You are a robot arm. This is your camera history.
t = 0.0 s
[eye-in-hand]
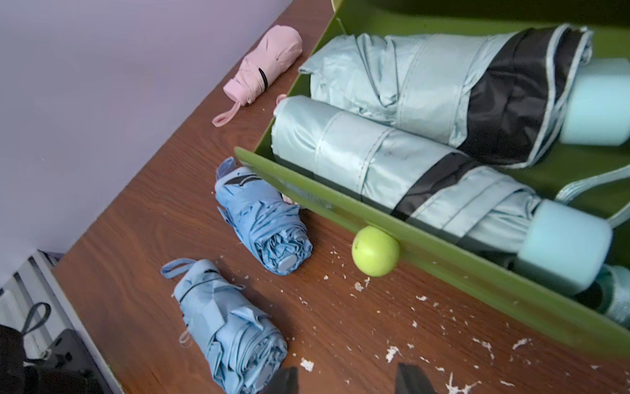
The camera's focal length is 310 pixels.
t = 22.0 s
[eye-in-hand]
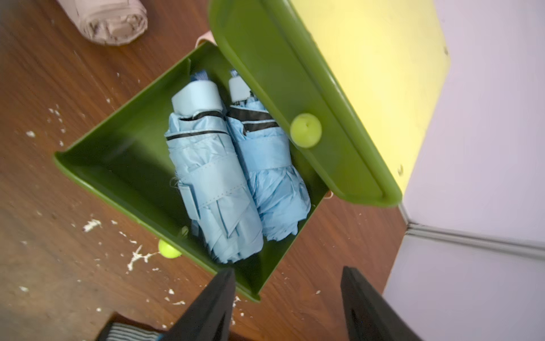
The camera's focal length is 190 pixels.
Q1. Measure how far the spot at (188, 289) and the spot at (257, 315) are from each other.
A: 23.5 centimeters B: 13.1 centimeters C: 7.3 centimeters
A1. B

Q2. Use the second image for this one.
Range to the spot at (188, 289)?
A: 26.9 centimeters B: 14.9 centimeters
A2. A

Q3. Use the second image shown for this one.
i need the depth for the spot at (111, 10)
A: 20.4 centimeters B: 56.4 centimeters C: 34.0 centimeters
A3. A

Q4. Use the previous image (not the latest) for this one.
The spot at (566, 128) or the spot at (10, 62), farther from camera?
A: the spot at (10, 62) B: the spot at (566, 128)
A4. A

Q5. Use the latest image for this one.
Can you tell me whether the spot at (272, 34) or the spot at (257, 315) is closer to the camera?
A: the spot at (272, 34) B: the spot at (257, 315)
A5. A

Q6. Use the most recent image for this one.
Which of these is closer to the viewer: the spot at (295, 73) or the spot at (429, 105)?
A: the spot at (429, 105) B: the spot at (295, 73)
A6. B

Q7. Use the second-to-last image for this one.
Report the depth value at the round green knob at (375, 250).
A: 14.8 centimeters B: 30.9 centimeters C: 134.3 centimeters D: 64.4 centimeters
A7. A

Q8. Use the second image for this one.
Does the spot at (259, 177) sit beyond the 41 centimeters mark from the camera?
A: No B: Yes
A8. A

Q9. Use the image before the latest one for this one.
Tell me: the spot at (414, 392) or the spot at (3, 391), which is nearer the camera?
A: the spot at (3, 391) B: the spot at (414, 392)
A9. B

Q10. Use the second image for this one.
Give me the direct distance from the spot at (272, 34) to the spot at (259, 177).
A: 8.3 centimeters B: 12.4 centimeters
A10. B

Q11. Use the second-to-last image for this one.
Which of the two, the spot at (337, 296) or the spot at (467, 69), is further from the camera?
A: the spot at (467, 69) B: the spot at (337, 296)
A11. B

